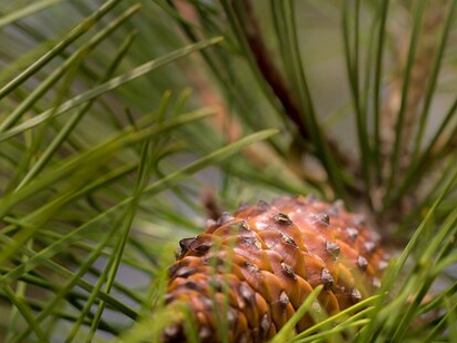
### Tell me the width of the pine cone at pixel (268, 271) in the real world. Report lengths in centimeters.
~4.4 cm

